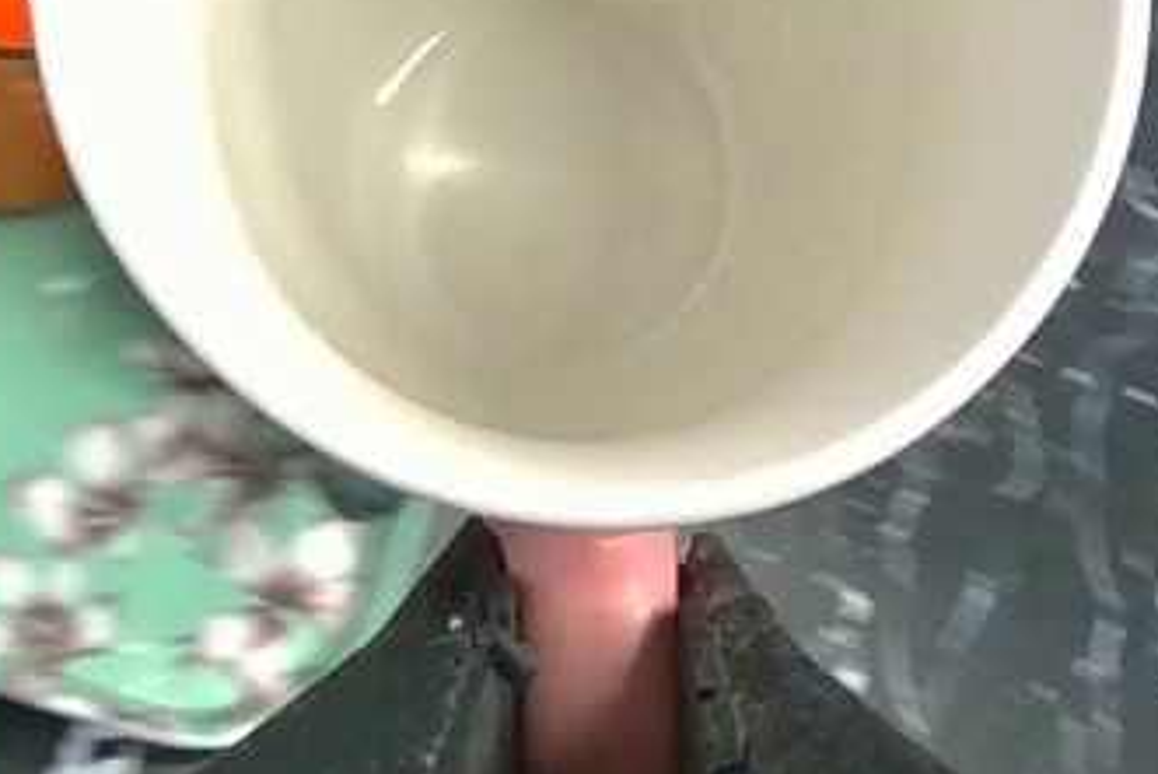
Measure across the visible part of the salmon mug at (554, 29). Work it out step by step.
Physical span: about 7.7 cm
Opposite edges: (33, 29), (1145, 29)
Span in pixels = 1145 - 33 = 1112 px
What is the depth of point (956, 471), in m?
0.477
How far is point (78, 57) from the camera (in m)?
0.101
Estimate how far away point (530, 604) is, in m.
0.122
